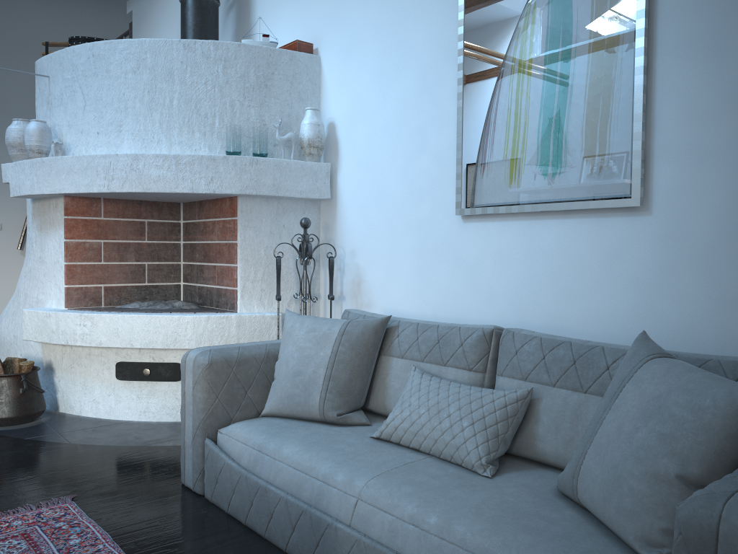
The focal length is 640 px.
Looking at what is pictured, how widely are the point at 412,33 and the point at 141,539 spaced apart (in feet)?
9.13

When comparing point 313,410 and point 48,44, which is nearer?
point 313,410

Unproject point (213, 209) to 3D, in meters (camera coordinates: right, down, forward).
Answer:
(-1.00, -0.44, 4.13)

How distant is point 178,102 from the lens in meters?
3.85

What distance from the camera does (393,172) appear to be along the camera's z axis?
3637 millimetres

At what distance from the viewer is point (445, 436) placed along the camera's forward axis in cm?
212

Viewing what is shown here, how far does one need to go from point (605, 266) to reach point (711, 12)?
1.01 meters

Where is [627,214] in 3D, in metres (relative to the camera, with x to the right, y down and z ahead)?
(1.04, -0.25, 2.57)

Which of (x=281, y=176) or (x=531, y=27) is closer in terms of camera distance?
(x=531, y=27)

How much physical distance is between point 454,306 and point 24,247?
604cm

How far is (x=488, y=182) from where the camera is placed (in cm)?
307

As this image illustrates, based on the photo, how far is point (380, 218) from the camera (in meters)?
3.73

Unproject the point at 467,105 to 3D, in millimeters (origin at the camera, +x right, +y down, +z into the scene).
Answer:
(487, -847, 3164)

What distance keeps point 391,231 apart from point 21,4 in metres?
6.14

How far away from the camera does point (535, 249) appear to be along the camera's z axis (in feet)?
9.55

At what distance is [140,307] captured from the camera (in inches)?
161

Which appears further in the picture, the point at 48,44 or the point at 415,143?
the point at 48,44

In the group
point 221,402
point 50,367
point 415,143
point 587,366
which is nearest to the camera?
point 587,366

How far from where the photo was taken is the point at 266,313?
3929 millimetres

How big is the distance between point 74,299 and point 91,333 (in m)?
0.38

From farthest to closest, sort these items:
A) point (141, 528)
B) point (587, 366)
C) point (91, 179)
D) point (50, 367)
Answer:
1. point (50, 367)
2. point (91, 179)
3. point (141, 528)
4. point (587, 366)

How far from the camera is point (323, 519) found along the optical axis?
2018 millimetres

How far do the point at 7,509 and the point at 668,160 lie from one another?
9.59 feet
